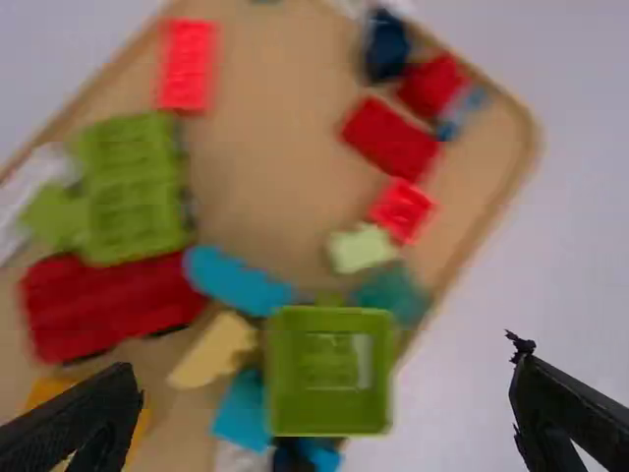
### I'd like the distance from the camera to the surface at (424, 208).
0.241 meters

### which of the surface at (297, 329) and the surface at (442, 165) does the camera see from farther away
the surface at (442, 165)

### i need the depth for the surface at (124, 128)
0.228 meters

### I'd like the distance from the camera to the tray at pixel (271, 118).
0.264 meters

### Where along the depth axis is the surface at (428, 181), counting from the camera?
0.267 meters

